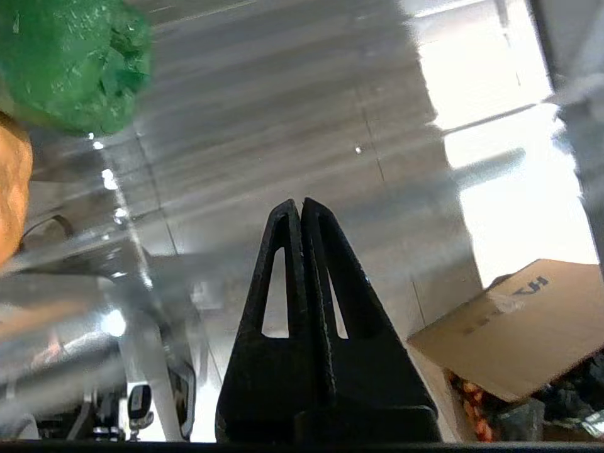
The spot at x=38, y=46 has a depth from the camera of 16.3 cm.
The camera's distance to the spot at x=2, y=182 comes out to 18.6 cm.
The camera sees the spot at x=257, y=34 at a depth of 36.7 cm.
The distance between the lens and the spot at x=287, y=25 is 37.1 cm.
Of the spot at x=207, y=39 and the spot at x=4, y=84, the shallower in depth is the spot at x=4, y=84.
The straight-line distance between the spot at x=287, y=25 and the spot at x=257, y=34 is 2.9 cm.
